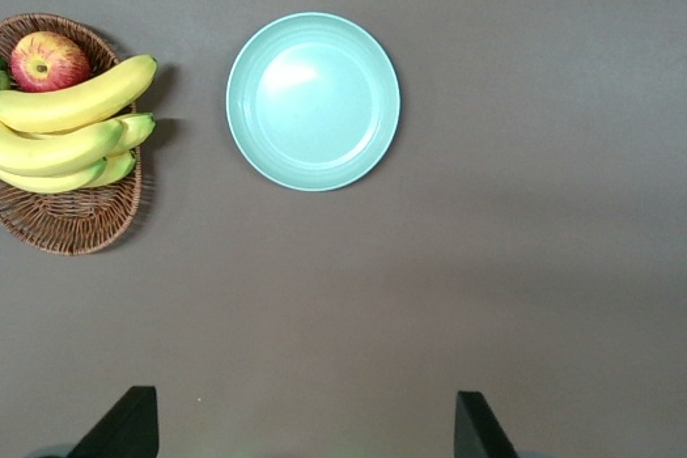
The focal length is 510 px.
width of the plate seen at (x=313, y=88) in scene:
20 cm.
the plate seen at (x=313, y=88) depth from viewpoint:
59 cm.
